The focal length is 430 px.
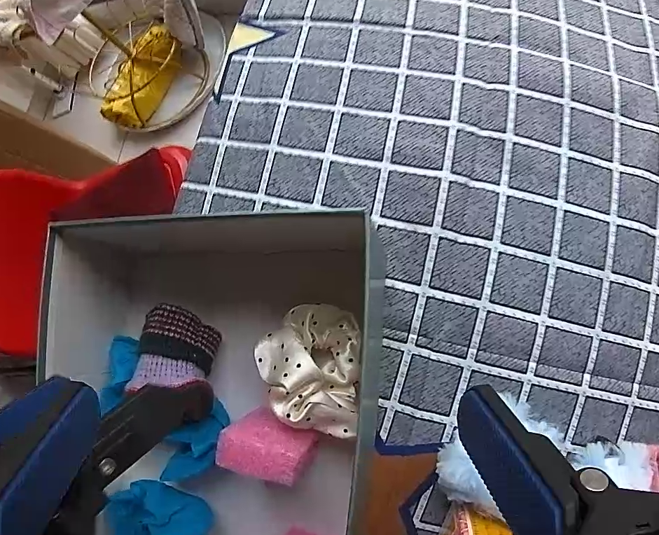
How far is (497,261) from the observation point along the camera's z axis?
270mm

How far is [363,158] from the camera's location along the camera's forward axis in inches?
11.80

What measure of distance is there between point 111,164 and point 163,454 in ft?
2.903

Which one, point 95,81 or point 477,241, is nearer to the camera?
point 477,241

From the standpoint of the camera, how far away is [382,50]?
1.003ft

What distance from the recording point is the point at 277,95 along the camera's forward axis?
0.318 meters

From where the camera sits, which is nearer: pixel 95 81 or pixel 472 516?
pixel 472 516

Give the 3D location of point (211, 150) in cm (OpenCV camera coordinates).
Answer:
(-9.2, -9.4, 32.6)

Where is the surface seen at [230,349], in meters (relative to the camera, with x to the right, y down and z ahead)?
(-0.069, 0.058, 0.298)

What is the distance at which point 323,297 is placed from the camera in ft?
0.948

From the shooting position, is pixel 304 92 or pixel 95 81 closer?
pixel 304 92

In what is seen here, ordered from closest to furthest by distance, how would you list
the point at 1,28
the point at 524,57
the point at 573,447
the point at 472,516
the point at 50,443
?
the point at 50,443 < the point at 472,516 < the point at 573,447 < the point at 524,57 < the point at 1,28

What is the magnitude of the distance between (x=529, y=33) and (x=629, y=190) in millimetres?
142

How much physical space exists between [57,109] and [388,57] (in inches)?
49.74

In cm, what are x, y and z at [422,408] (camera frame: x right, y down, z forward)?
(6.3, 9.2, 26.9)

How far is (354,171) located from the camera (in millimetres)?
300

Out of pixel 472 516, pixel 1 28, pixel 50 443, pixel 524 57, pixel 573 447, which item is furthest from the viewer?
pixel 1 28

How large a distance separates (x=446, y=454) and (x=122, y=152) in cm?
108.3

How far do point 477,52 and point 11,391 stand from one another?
1139 millimetres

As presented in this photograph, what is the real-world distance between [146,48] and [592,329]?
42.47 inches

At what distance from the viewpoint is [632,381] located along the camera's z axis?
237 millimetres

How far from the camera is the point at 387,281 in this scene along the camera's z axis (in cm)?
28.6

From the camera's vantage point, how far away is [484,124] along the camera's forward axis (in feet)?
0.927
